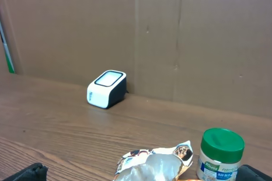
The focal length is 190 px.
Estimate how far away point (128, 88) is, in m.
0.711
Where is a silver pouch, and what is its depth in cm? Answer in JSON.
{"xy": [153, 176], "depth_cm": 28.6}
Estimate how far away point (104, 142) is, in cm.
42.9
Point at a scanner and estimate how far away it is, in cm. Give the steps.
Location: (107, 89)
Opposite edges: (87, 89), (126, 89)
Apparent size = 126 - 87 = 39 px
True size ~ 12.4 cm
Distance from the camera = focal length * true size / apparent size = 190 * 12.4 / 39 = 60.4 cm
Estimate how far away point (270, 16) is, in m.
0.466
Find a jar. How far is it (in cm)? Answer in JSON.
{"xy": [222, 154], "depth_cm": 28.5}
